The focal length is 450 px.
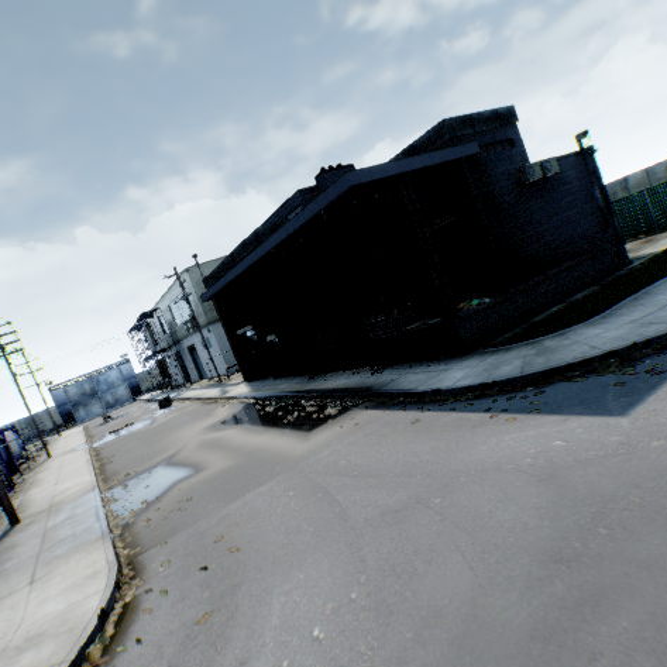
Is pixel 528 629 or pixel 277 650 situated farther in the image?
pixel 277 650

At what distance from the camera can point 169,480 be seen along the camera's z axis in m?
12.4

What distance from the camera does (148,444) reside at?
65.3 ft

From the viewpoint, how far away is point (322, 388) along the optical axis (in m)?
16.6

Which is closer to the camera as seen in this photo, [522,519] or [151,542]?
[522,519]

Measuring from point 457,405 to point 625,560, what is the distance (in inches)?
228

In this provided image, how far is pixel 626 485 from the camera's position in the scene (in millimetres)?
5240

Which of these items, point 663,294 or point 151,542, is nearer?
point 151,542

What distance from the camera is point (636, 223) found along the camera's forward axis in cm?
2570

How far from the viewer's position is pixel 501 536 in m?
5.07

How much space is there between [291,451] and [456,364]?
17.0 ft

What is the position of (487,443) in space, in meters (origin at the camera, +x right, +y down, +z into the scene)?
(2.46, 1.82, 7.55)

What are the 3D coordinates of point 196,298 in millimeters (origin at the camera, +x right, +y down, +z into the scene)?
(-11904, -2944, 38042)

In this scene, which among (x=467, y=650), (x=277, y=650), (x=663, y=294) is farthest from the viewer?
(x=663, y=294)

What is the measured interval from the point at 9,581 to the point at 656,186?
30333mm

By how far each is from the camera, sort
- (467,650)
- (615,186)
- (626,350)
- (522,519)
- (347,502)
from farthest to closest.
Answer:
(615,186) > (626,350) > (347,502) > (522,519) > (467,650)

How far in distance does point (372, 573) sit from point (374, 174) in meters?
10.5

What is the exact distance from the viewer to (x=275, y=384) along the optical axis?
22530 millimetres

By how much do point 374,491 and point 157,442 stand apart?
50.9 ft

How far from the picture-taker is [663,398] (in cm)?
702

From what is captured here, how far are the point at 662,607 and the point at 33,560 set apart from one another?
10990mm

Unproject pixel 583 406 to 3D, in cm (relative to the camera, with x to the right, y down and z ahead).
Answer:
(400, 122, 768)

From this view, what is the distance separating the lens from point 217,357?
3964 cm
